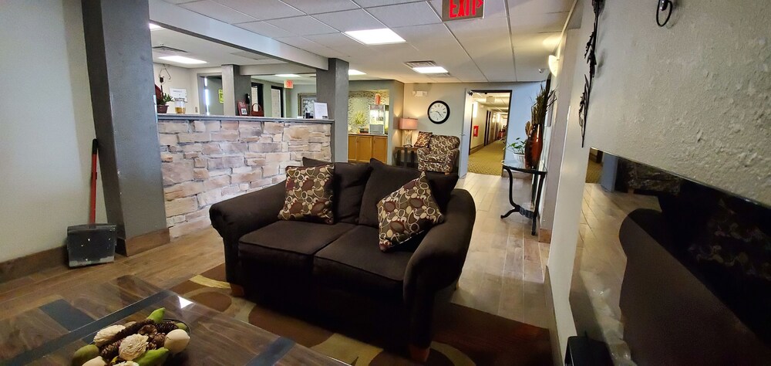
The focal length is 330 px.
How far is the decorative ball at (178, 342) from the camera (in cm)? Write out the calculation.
Edges: (164, 341), (189, 341)
Actual size ≈ 8.3 cm
Size in pixels = 189 - 164 = 25 px
Depth = focal length × actual size / size in pixels = 330 × 8.3 / 25 = 109.6 cm
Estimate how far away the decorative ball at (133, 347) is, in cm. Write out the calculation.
Edges: (118, 346), (147, 346)
Actual size ≈ 8.6 cm
Size in pixels = 147 - 118 = 29 px
Depth = focal length × actual size / size in pixels = 330 × 8.6 / 29 = 97.9 cm
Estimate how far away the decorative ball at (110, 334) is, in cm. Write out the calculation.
Edges: (94, 343), (122, 324)
Actual size ≈ 10.7 cm
Size in pixels = √((122 - 94)² + (343 - 324)²) = 34 px
Depth = focal length × actual size / size in pixels = 330 × 10.7 / 34 = 103.9 cm
